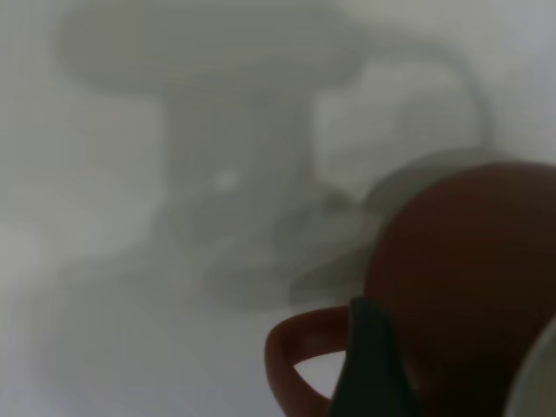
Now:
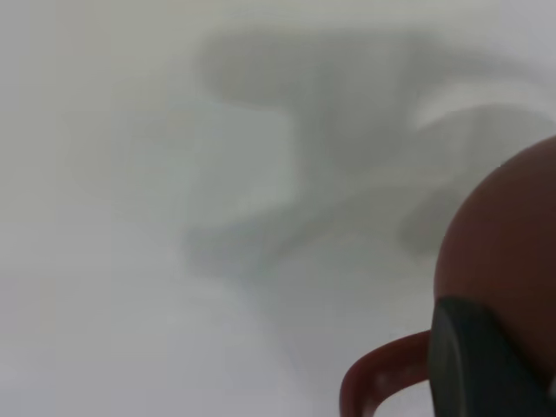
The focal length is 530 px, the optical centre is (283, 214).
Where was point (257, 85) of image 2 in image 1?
out of view
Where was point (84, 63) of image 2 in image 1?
out of view
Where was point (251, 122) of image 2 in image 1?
out of view
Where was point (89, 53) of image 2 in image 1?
out of view
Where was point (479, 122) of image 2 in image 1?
out of view
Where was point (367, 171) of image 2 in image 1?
out of view
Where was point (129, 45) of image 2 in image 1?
out of view
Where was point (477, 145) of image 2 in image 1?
out of view
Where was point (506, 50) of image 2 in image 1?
out of view
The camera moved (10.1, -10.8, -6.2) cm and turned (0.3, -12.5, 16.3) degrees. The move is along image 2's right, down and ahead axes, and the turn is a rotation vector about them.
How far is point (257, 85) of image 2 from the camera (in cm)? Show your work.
In image 1: out of view, so can't triangulate
Depth ≈ 22.1 cm
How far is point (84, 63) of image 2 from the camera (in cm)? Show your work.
In image 1: out of view, so can't triangulate
Depth ≈ 22.1 cm
